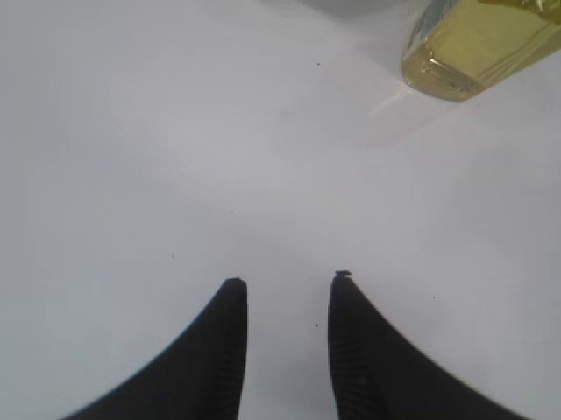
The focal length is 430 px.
Lining the jaws up with the yellow-liquid bottle requires a translation of 10 cm to the right and 6 cm up.
The yellow-liquid bottle lies ahead of the gripper tips, along the gripper axis, by 16 cm.
